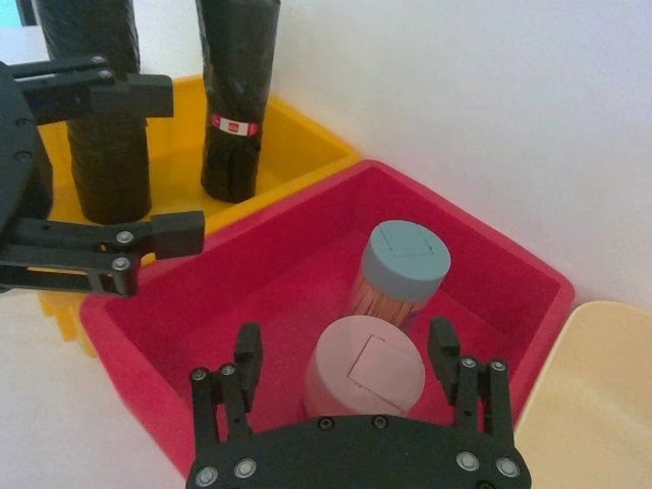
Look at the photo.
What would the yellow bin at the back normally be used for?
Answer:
Holding or storing things
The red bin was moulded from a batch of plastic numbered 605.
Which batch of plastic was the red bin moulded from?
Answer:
The red bin was moulded from batch number 605.
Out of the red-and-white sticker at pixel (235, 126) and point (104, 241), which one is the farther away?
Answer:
Farther: the red-and-white sticker at pixel (235, 126)
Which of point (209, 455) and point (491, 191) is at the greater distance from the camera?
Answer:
That's point (491, 191).
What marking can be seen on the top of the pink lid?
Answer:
It has the outline of a four-sided flap on it.
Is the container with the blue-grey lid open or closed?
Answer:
Closed
